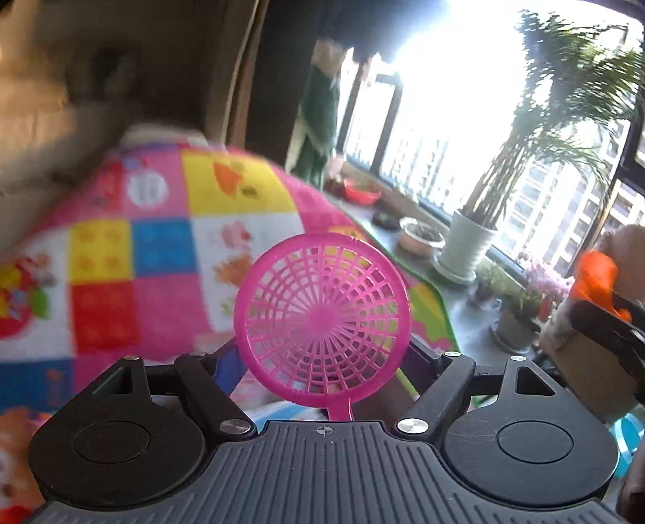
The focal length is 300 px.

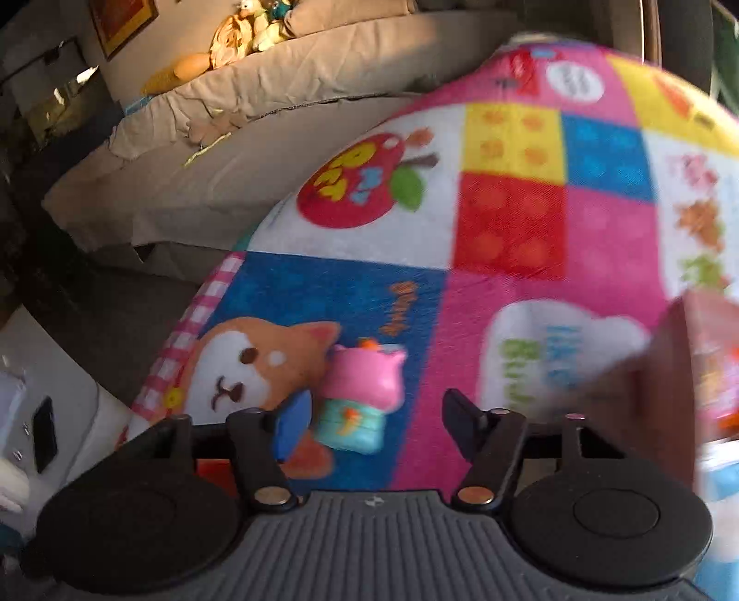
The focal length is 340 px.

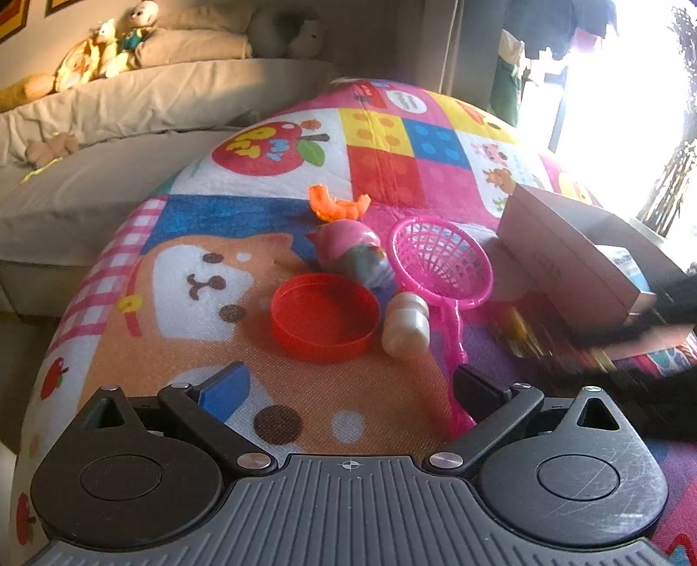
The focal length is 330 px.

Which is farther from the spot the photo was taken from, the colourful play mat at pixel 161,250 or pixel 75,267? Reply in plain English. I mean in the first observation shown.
That's the colourful play mat at pixel 161,250.

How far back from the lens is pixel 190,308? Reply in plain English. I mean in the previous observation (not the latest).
30.7 cm, roughly.

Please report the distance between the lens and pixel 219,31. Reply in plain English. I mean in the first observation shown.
60.6 cm, roughly.

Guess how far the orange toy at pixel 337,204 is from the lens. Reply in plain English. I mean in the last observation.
It's 29.3 cm away.

